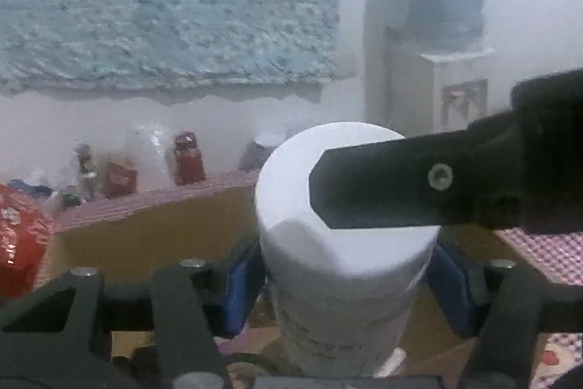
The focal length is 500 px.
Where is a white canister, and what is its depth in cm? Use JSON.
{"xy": [342, 287], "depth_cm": 11.1}
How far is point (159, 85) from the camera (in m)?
1.449
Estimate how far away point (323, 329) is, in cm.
12.4
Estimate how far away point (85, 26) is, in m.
1.288
